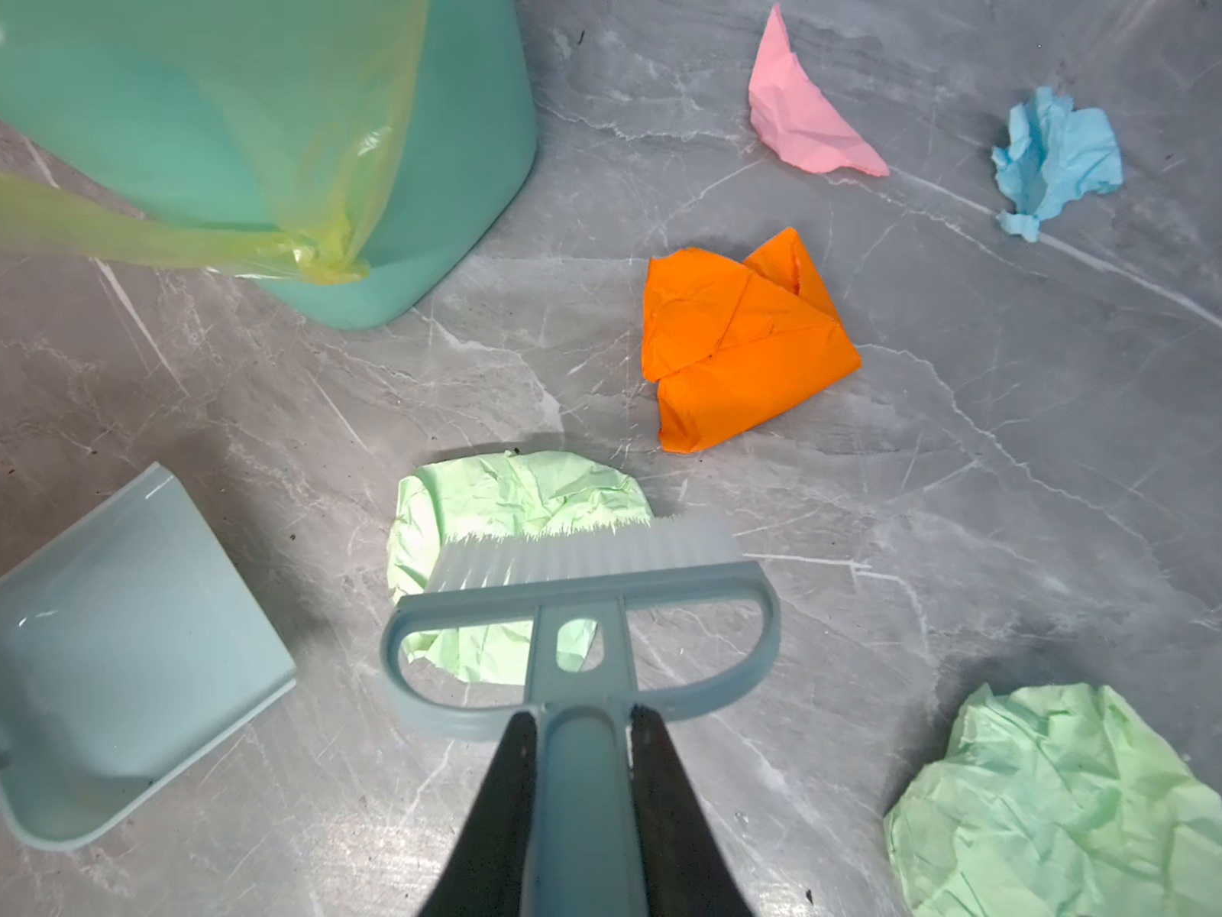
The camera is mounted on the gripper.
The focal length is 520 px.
[INFO] width of the orange scrap at column 747, row 345 in scene (cm): 9.9
